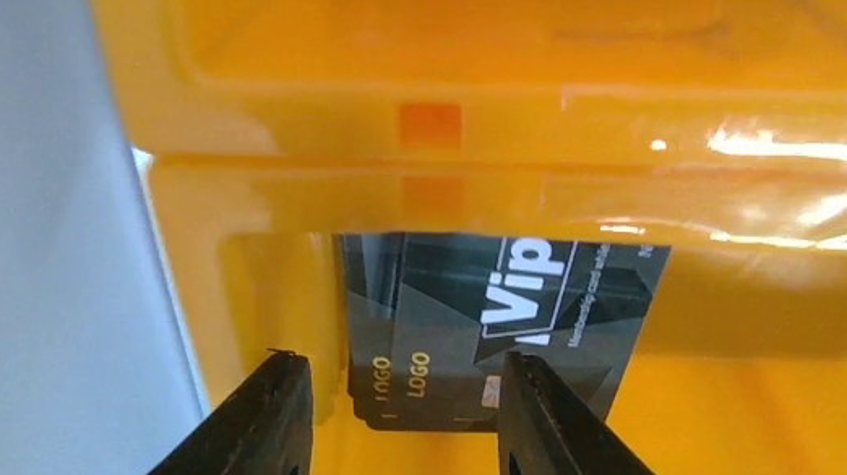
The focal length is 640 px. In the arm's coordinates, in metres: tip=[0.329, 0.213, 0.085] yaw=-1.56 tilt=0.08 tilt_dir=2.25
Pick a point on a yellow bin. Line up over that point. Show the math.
Yellow bin: pixel (771, 397)
Going straight down, the gripper lands at: (418, 236)
Error right in the picture ≈ 0.095 m
Error up in the picture ≈ -0.062 m
Picture right, in the arm's axes = (cos(yaw), sin(yaw)) = (cos(-1.56), sin(-1.56)) = (0.011, -1.000)
Picture up, in the arm's axes = (-sin(yaw), cos(yaw)) = (1.000, 0.011)
Move = error right × picture right + error up × picture up = 0.095 × (0.011, -1.000) + (-0.062) × (1.000, 0.011) = (-0.061, -0.096) m
New position = tip + move = (0.329, 0.213) + (-0.061, -0.096) = (0.268, 0.117) m
Length of the move = √((-0.061)² + (-0.096)²) = 0.114 m
Already lined up (within 0.02 m)? 0.114 ≥ 0.02, so no
